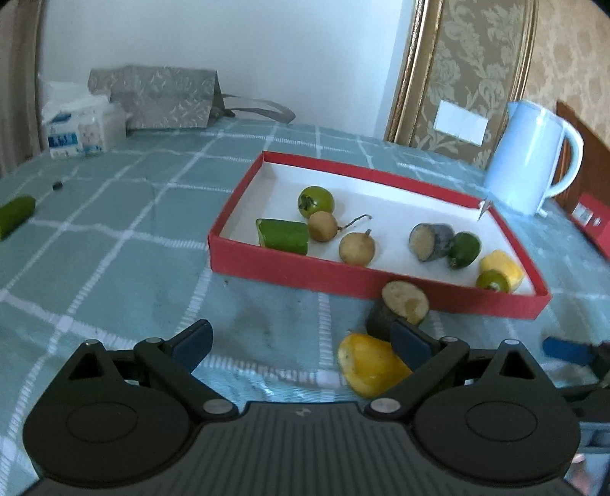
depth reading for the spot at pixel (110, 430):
0.04 meters
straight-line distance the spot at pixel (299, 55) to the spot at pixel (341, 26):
0.15 meters
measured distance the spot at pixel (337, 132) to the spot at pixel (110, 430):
0.65 meters
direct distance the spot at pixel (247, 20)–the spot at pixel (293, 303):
0.79 meters
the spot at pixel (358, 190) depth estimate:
0.35 meters
